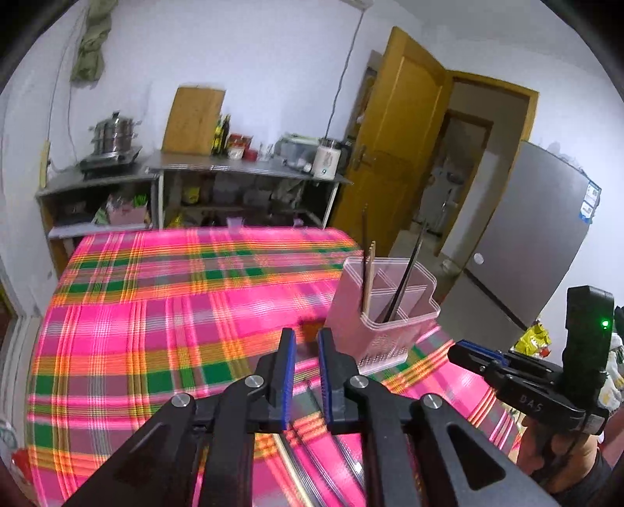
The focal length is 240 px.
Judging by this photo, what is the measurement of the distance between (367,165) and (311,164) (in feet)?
1.336

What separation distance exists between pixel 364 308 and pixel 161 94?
1.627 m

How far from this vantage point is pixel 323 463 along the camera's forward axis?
213mm

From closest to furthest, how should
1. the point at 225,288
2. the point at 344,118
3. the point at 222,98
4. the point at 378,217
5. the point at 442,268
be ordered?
the point at 225,288 < the point at 222,98 < the point at 344,118 < the point at 378,217 < the point at 442,268

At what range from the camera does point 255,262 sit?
50.2 centimetres

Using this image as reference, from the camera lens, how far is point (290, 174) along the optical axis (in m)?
1.233

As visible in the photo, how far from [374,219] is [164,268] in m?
1.749

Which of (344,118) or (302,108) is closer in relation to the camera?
(302,108)

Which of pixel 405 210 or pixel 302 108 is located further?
pixel 405 210

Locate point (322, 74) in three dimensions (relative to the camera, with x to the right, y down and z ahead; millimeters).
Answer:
(91, -1422, 1280)

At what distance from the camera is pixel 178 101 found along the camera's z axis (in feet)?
3.324

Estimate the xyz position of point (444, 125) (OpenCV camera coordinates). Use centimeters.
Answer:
(193.9, -211.1, 255.8)

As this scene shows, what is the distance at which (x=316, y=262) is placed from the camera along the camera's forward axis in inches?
22.52

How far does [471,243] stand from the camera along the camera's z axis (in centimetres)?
249.5

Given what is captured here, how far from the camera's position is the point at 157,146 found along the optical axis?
1136 millimetres

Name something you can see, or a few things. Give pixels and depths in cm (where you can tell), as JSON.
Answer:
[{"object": "grey fridge", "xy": [525, 241]}, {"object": "pink plastic utensil holder", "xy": [380, 307], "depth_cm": 32.5}, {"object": "pink plaid tablecloth", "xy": [175, 304], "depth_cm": 34.5}, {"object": "yellow door", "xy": [393, 137], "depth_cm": 146.2}]

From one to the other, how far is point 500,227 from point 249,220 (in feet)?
4.705

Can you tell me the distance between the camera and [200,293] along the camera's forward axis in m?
0.383
